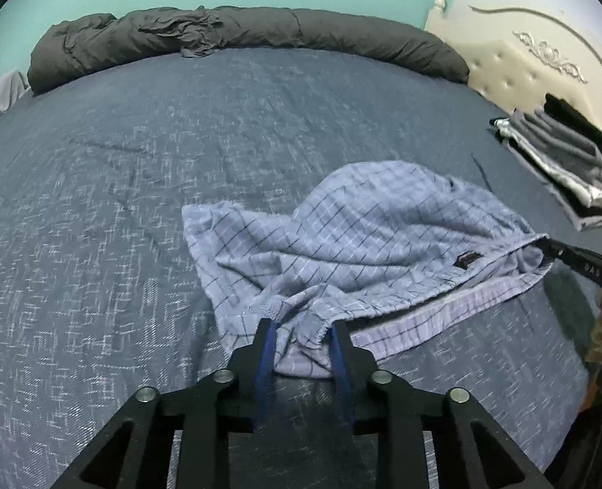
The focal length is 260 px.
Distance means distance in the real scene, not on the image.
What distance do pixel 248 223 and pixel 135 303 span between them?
9.8 centimetres

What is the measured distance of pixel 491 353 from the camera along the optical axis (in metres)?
0.16

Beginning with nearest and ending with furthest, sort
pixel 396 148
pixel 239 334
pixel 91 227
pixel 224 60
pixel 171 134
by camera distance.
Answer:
pixel 239 334, pixel 91 227, pixel 171 134, pixel 396 148, pixel 224 60

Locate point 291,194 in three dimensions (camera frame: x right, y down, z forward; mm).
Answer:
(-8, -46, 239)

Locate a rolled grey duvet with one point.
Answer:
[258, 32]

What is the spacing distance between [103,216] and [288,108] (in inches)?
11.58

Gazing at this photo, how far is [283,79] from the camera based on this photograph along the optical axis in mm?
468

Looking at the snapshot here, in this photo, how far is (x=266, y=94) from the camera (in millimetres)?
391

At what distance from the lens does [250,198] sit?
0.23 m

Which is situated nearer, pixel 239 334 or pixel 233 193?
pixel 239 334

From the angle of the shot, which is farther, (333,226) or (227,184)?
(227,184)

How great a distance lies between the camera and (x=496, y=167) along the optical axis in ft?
1.35

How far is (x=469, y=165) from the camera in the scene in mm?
376

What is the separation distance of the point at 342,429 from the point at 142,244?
0.18m

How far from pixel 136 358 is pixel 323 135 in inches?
12.26

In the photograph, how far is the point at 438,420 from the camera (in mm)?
59

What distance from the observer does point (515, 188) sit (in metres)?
0.38

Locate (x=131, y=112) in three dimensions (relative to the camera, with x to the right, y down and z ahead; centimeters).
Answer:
(-25.6, -20.4, 30.5)
